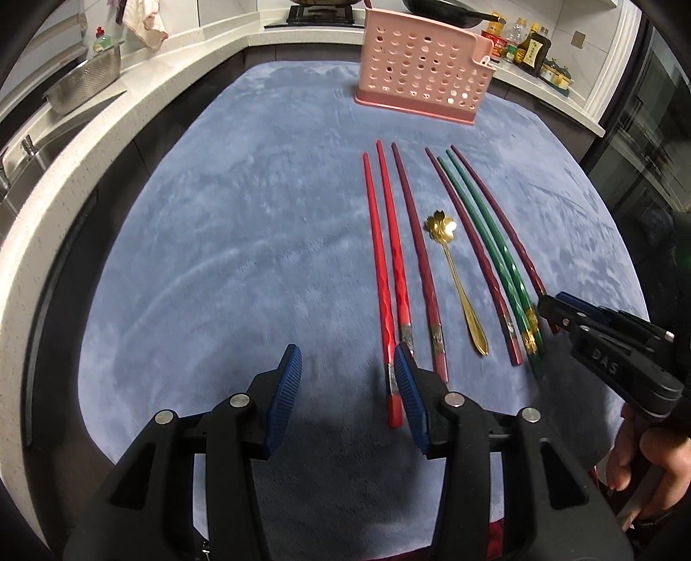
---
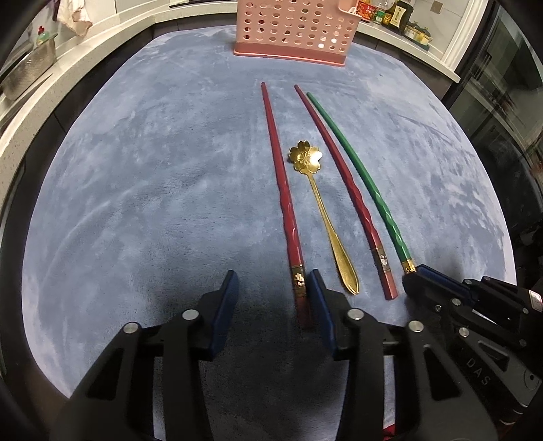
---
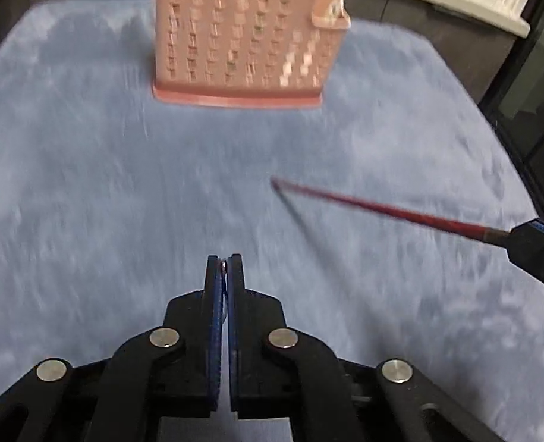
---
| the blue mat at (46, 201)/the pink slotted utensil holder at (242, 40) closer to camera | The blue mat |
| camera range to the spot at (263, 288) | 270 mm |
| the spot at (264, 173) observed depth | 326 mm |
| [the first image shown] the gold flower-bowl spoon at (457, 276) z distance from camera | 193 mm |
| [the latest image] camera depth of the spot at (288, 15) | 284 mm |
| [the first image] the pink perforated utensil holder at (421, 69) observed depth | 254 mm |
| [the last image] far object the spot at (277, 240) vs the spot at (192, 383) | The spot at (277, 240) |
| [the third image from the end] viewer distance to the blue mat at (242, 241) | 191 mm |
